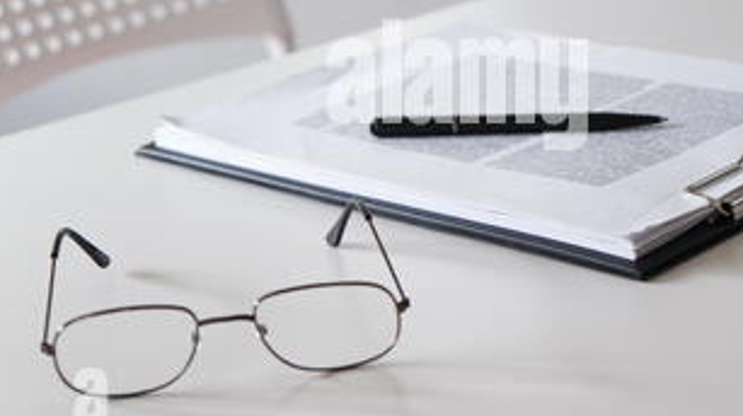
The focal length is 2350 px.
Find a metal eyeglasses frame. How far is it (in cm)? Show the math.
Pixel: (221, 318)
Opposite edges: (42, 332), (400, 289)
Apparent size = sqrt((400 - 42)**2 + (332 - 289)**2) = 361 px
Actual size ~ 14.6 cm
Depth = focal length * actual size / apparent size = 2350 * 14.6 / 361 = 95.0 cm
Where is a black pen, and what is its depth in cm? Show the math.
Pixel: (509, 124)
Opposite edges: (371, 129), (664, 119)
Apparent size = sqrt((664 - 371)**2 + (129 - 119)**2) = 293 px
Actual size ~ 13.5 cm
Depth = focal length * actual size / apparent size = 2350 * 13.5 / 293 = 108.3 cm
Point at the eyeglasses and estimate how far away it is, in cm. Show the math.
Pixel: (177, 330)
Opposite edges: (42, 349), (405, 305)
Apparent size = sqrt((405 - 42)**2 + (349 - 305)**2) = 366 px
Actual size ~ 14.5 cm
Depth = focal length * actual size / apparent size = 2350 * 14.5 / 366 = 93.1 cm
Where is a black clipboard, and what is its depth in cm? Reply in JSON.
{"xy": [608, 262], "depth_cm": 96.2}
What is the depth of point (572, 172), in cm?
102.1
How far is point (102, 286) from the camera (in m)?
0.988
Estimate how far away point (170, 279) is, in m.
0.991
